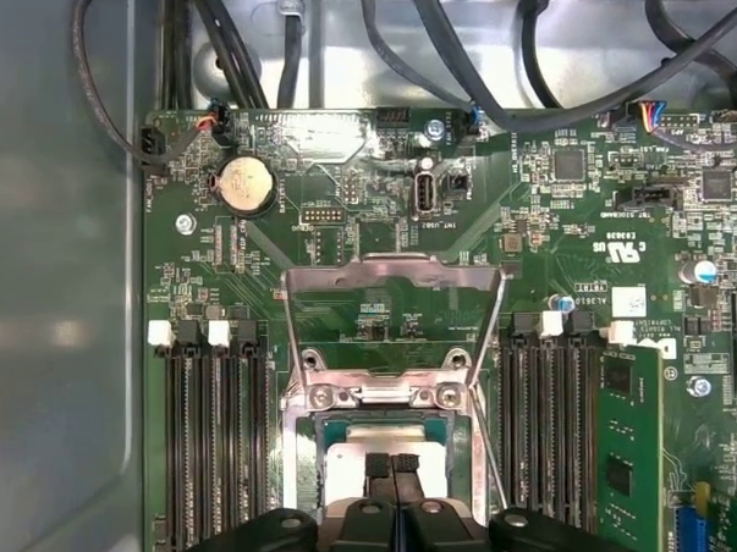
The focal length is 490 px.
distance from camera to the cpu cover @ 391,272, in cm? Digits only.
18.2
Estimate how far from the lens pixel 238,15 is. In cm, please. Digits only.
20.4
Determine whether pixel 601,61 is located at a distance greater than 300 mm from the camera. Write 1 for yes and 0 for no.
0
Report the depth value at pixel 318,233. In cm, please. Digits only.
18.4
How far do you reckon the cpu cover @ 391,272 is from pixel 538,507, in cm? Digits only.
10.3
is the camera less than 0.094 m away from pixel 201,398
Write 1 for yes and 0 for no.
0
